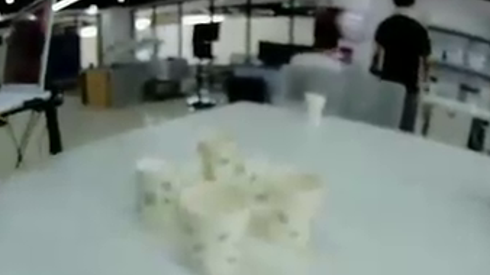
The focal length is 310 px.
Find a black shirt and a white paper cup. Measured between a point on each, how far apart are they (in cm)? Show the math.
Black shirt: pixel (403, 39), depth ≈ 185.9 cm
White paper cup: pixel (158, 178), depth ≈ 36.9 cm
Gap across the image ≈ 190.0 cm
Depth gap = 185.9 - 36.9 = 149.0 cm
Straight-line distance = sqrt(gap across the image^2 + depth gap^2) = sqrt(190.0^2 + 149.0^2) = 241.5 cm
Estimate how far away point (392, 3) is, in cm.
356.8
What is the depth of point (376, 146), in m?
0.763
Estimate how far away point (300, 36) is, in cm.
486.7
